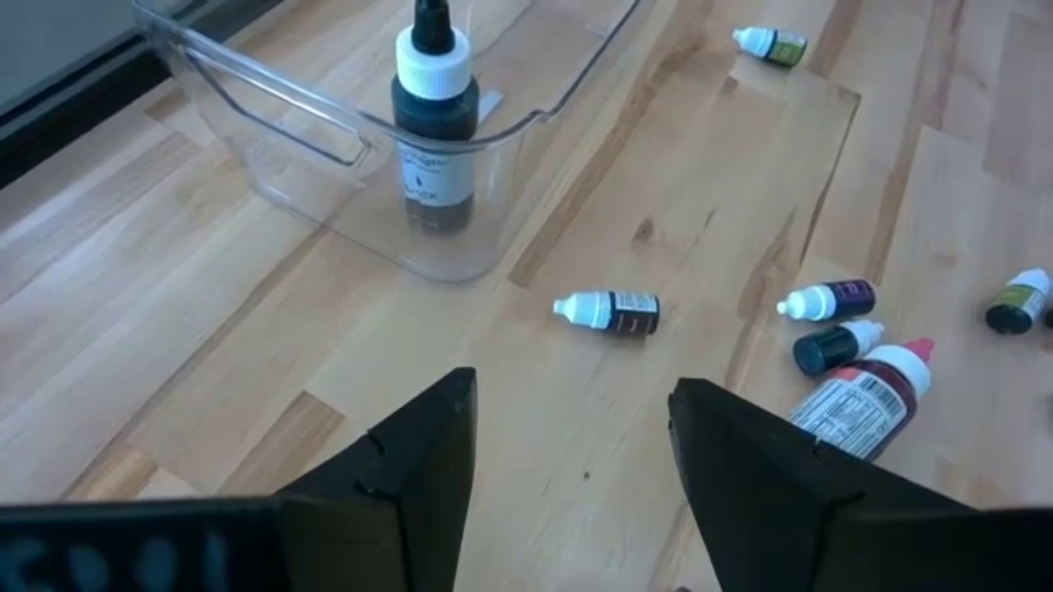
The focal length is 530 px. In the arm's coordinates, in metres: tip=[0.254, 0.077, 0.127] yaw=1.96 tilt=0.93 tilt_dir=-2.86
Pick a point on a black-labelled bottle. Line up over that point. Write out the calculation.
Black-labelled bottle: at (622, 313)
Where the gripper would land: (514, 516)
Gap right in the image ≈ 0.046 m
Gap up in the image ≈ 0.085 m
Image right, in the arm's axes = (cos(yaw), sin(yaw)) = (cos(1.96), sin(1.96)) = (-0.379, 0.925)
Image up, in the arm's axes = (-sin(yaw), cos(yaw)) = (-0.925, -0.379)
Move = gap right × image right + gap up × image up = 0.046 × (-0.379, 0.925) + 0.085 × (-0.925, -0.379) = (-0.096, 0.010) m
Target = tip + move = (0.254, 0.077) + (-0.096, 0.010) = (0.158, 0.087) m
Distance to move = √((-0.096)² + 0.010²) = 0.097 m
Lined up before moving (within 0.02 m)? 0.097 ≥ 0.02, so no
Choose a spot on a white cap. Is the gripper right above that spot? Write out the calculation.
White cap: at (433, 74)
Where the gripper would land: (514, 516)
Gap right in the image ≈ -0.043 m
Gap up in the image ≈ 0.129 m
Image right, in the arm's axes = (cos(yaw), sin(yaw)) = (cos(1.96), sin(1.96)) = (-0.379, 0.925)
Image up, in the arm's axes = (-sin(yaw), cos(yaw)) = (-0.925, -0.379)
Move = gap right × image right + gap up × image up = -0.043 × (-0.379, 0.925) + 0.129 × (-0.925, -0.379) = (-0.103, -0.089) m
Target = tip + move = (0.254, 0.077) + (-0.103, -0.089) = (0.151, -0.012) m
Distance to move = √((-0.103)² + (-0.089)²) = 0.136 m
Lined up (within 0.02 m)? 0.136 ≥ 0.02, so no
